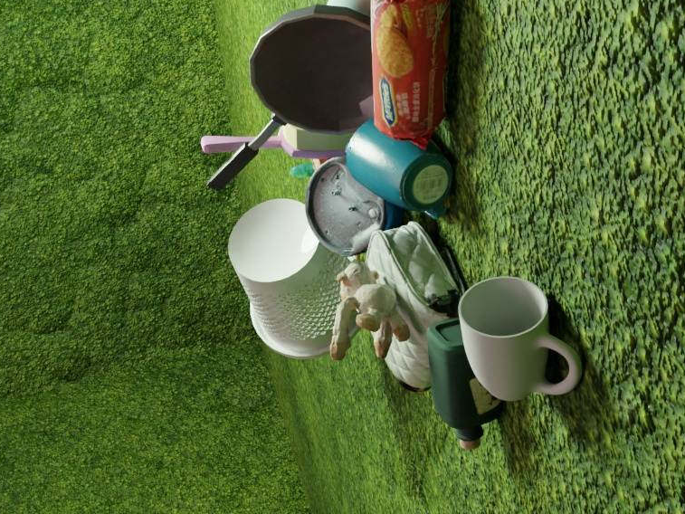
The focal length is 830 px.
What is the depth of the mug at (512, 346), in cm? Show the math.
Edges: (511, 276), (511, 401)
Actual size across the view ~ 10.2 cm
Size in pixels = 401 - 276 = 125 px
Distance from the camera = focal length * actual size / size in pixels = 830 * 10.2 / 125 = 67.7 cm
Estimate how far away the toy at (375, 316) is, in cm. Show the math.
Edges: (354, 260), (382, 359)
Actual size across the view ~ 11.0 cm
Size in pixels = sqrt((382 - 354)**2 + (359 - 260)**2) = 103 px
Distance from the camera = focal length * actual size / size in pixels = 830 * 11.0 / 103 = 88.6 cm
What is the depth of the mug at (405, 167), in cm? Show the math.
Edges: (346, 147), (450, 189)
Actual size across the view ~ 11.9 cm
Size in pixels = sqrt((450 - 346)**2 + (189 - 147)**2) = 112 px
Distance from the camera = focal length * actual size / size in pixels = 830 * 11.9 / 112 = 88.2 cm
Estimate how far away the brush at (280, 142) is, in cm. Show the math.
Edges: (200, 142), (343, 150)
Actual size across the view ~ 19.1 cm
Size in pixels = sqrt((343 - 200)**2 + (150 - 142)**2) = 143 px
Distance from the camera = focal length * actual size / size in pixels = 830 * 19.1 / 143 = 110.9 cm
